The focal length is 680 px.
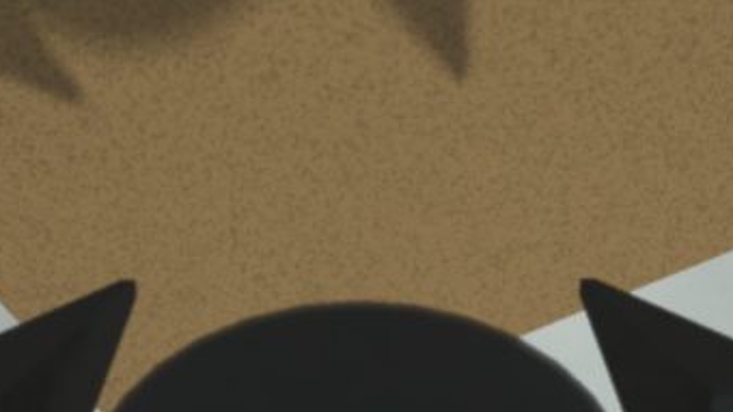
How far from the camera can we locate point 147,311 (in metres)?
0.193

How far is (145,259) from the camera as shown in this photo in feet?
0.606

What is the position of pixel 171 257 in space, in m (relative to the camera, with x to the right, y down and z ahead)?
(-0.053, 0.014, 0.185)

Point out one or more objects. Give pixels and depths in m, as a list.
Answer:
- box (330, 63): 0.162 m

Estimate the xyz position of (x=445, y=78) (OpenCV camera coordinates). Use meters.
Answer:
(0.019, -0.032, 0.166)

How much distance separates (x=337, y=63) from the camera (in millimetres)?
162

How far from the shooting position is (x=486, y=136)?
175 mm

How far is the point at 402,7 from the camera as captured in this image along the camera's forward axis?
15.7 cm

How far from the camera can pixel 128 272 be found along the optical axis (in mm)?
186

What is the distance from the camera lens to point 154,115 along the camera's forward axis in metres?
0.165

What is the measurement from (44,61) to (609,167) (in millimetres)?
145

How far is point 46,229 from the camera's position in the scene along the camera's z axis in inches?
7.00
